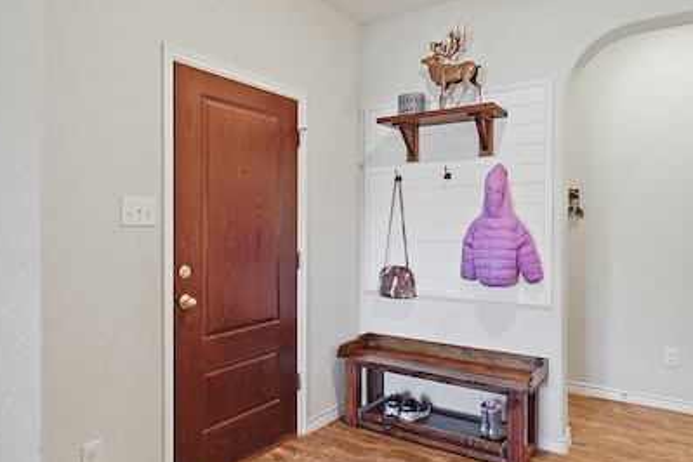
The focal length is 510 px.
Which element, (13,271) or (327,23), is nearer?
(13,271)

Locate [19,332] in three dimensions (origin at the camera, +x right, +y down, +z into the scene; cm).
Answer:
(-79, 25, 121)

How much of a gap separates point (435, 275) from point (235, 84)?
5.29 ft

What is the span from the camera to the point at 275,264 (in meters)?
2.78

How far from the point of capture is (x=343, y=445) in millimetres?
2841

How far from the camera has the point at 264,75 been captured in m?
2.70

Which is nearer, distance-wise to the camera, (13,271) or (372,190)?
(13,271)

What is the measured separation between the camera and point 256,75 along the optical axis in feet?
8.66

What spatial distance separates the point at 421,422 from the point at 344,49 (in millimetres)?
2354

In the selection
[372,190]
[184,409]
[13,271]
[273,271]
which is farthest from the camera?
[372,190]

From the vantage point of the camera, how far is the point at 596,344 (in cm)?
371

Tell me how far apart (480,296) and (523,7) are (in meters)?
1.64

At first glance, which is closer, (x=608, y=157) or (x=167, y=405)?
(x=167, y=405)

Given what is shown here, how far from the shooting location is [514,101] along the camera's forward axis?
291 centimetres

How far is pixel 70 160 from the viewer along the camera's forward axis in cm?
185

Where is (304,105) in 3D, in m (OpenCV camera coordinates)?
(-0.24, -0.72, 2.97)

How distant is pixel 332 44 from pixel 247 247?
144cm

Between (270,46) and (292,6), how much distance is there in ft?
1.08

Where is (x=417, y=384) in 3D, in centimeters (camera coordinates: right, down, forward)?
(45, 98, 324)

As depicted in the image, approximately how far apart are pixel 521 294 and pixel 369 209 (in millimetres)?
1104

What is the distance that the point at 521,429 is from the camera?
2550mm

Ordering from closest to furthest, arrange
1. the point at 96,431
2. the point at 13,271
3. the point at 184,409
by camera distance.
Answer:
the point at 13,271, the point at 96,431, the point at 184,409

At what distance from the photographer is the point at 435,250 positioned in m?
3.18
